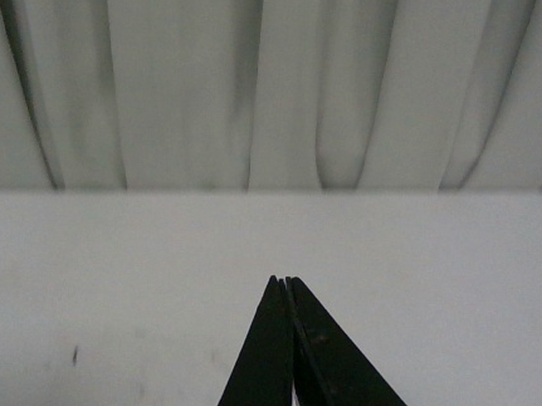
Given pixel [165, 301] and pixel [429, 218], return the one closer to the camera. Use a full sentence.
In the comparison between pixel [165, 301] and pixel [429, 218], the closer to the camera is pixel [165, 301].
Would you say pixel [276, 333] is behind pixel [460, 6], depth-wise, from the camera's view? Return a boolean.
False
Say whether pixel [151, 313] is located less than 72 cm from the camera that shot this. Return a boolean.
True
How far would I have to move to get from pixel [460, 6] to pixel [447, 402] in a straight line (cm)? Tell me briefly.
Between pixel [460, 6] and pixel [447, 402], the distance is 32.4 cm.
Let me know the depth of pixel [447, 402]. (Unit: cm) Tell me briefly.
Measured from the camera, pixel [447, 402] is 38.6 cm away.
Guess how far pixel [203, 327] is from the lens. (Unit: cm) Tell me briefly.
Pixel [203, 327] has a depth from the camera of 42.6 cm.
